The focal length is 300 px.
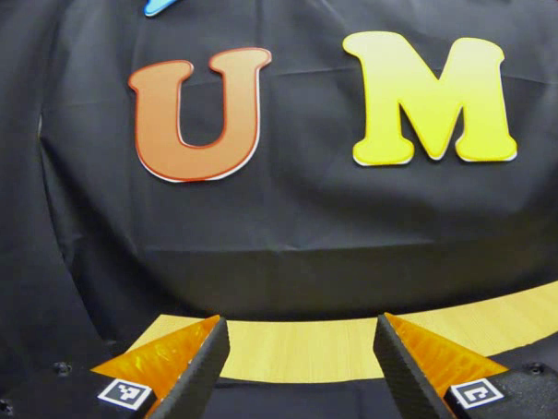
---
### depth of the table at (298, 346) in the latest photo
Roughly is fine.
20 inches.

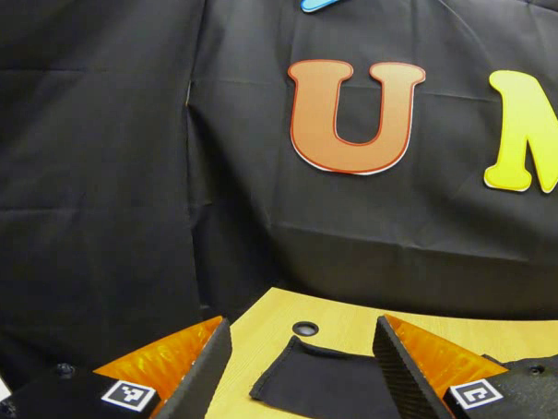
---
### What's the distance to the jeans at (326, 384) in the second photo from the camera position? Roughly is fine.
15 inches.

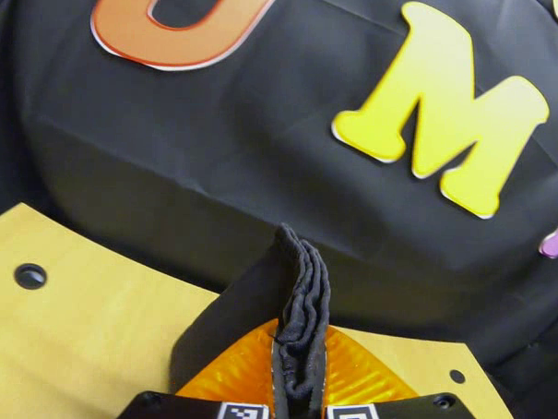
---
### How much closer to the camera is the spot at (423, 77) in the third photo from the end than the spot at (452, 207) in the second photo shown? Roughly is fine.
3 inches.

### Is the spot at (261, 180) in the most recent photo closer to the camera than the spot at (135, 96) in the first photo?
Yep.

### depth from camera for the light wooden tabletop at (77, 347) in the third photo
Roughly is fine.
11 inches.

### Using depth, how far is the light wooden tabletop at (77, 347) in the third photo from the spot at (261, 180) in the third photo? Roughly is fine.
14 inches.

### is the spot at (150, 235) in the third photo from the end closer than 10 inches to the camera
Nope.

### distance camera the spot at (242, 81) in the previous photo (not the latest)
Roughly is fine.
26 inches.

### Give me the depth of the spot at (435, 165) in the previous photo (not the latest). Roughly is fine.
21 inches.

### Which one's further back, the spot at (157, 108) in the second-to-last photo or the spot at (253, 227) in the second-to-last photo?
The spot at (253, 227) in the second-to-last photo.

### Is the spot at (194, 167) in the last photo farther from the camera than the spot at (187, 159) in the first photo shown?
Nope.

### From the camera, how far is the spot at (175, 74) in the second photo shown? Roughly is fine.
25 inches.

